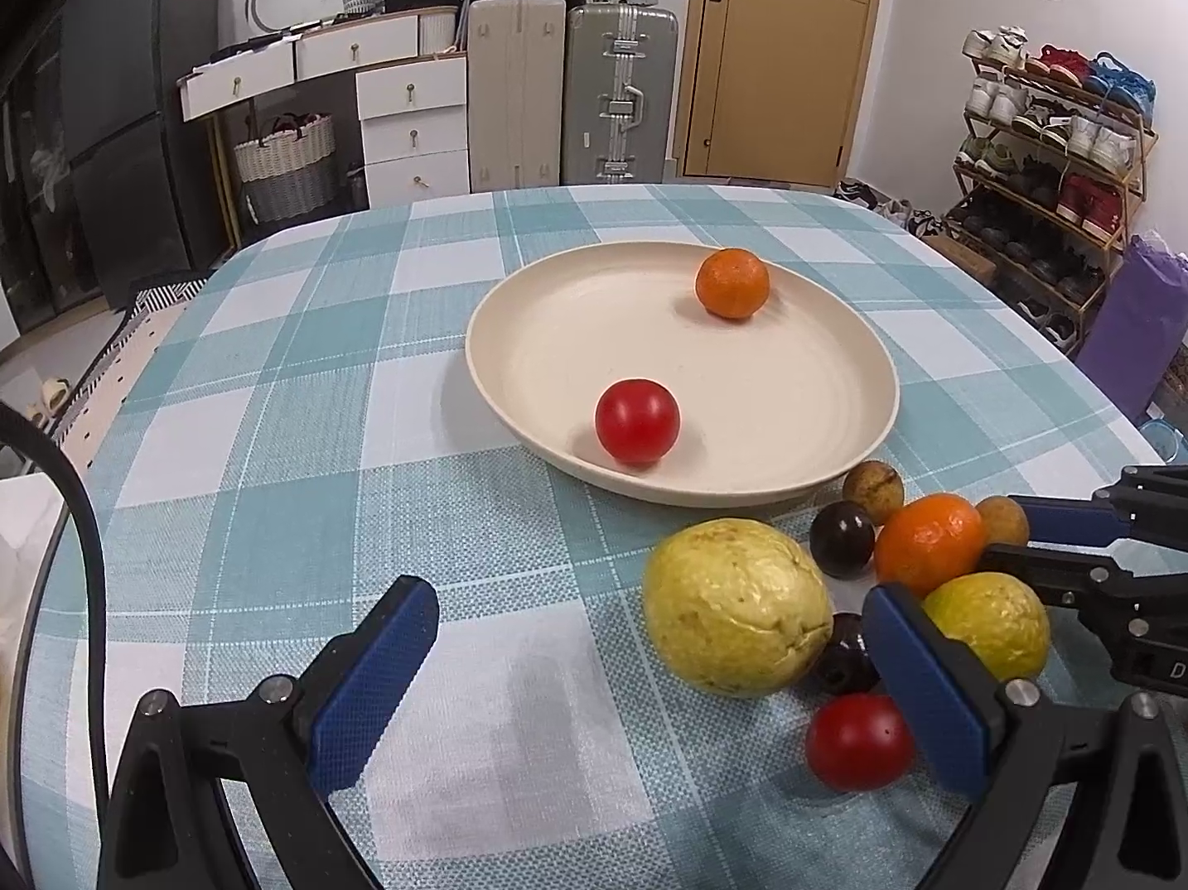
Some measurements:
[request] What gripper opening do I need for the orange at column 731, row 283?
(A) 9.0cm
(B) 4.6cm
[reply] (B) 4.6cm
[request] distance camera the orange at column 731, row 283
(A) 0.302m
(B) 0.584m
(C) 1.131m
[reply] (A) 0.302m
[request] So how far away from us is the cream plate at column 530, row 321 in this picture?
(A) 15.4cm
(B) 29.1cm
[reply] (B) 29.1cm
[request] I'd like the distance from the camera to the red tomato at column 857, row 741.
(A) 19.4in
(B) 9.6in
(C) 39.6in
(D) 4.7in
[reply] (D) 4.7in
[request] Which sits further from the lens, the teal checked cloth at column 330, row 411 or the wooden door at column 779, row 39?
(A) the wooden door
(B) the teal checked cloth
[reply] (A) the wooden door
